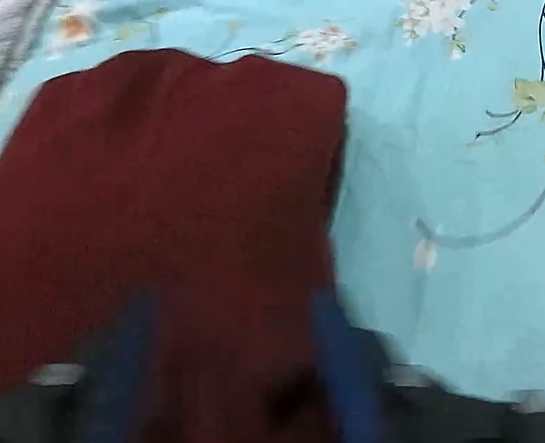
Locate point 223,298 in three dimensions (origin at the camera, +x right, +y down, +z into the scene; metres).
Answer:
(-0.017, 0.027, 0.150)

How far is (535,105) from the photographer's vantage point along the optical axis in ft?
0.660

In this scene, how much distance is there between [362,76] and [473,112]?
0.077 meters

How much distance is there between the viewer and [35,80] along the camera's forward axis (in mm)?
410

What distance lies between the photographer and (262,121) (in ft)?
0.657

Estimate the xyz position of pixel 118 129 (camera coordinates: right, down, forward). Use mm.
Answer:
(-87, -52, 227)

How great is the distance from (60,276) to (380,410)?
14.2 centimetres

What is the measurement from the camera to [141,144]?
0.715 ft

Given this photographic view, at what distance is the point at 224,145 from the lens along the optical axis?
0.650ft

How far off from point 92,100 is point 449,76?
0.225 m

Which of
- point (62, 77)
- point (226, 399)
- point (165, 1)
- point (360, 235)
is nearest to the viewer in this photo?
point (226, 399)

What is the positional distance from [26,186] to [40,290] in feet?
0.221

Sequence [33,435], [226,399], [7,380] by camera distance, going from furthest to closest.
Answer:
[7,380], [226,399], [33,435]

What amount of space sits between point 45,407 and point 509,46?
298 mm

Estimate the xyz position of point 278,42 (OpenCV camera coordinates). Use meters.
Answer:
(0.006, -0.133, 0.299)

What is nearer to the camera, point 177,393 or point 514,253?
point 177,393

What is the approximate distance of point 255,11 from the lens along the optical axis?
32.5 cm

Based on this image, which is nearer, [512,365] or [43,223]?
[512,365]

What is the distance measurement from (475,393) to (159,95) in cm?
22.9

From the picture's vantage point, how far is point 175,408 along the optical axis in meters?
0.134

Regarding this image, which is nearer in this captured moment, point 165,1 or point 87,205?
point 87,205

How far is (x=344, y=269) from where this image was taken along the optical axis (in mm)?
204

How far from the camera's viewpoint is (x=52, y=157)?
8.31 inches
